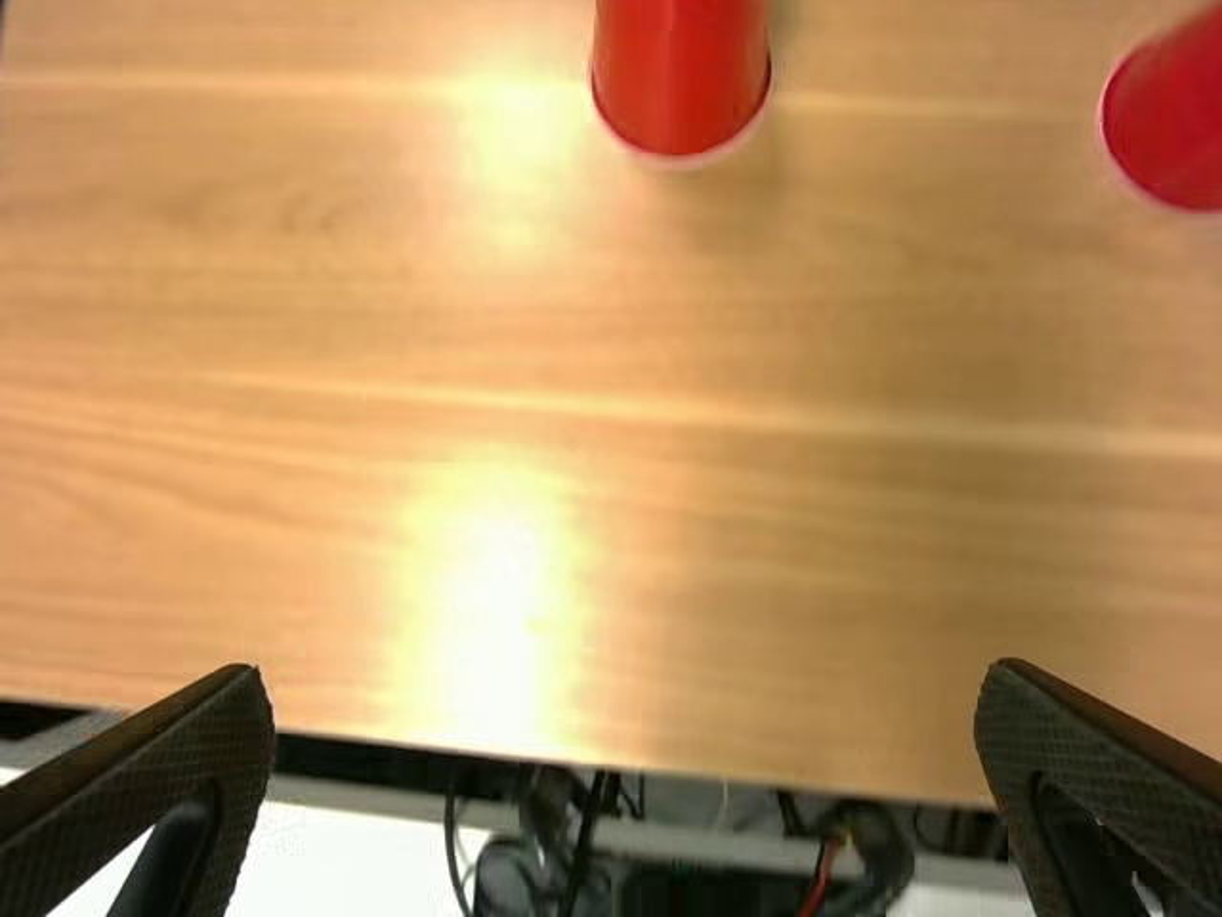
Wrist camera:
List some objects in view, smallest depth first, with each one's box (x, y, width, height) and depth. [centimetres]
- red cup: [592, 0, 179, 157], 31.7 cm
- red cup: [1102, 4, 120, 206], 33.7 cm

